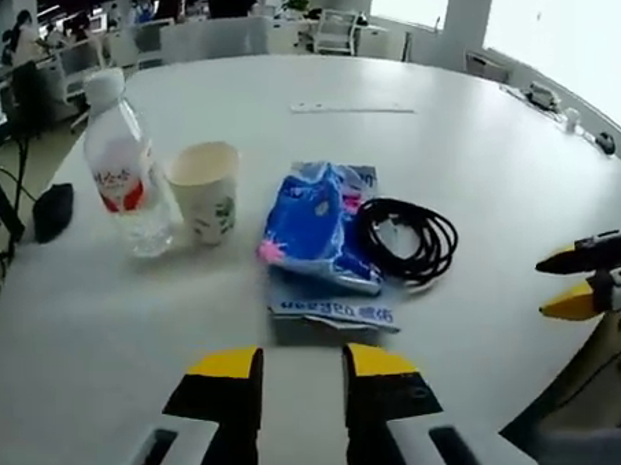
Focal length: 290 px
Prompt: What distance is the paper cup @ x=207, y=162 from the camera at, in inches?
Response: 10 inches

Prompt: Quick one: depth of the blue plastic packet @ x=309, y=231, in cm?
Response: 26 centimetres

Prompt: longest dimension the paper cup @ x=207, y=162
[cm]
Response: 9 centimetres

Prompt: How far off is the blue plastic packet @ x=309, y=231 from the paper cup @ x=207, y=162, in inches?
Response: 4 inches

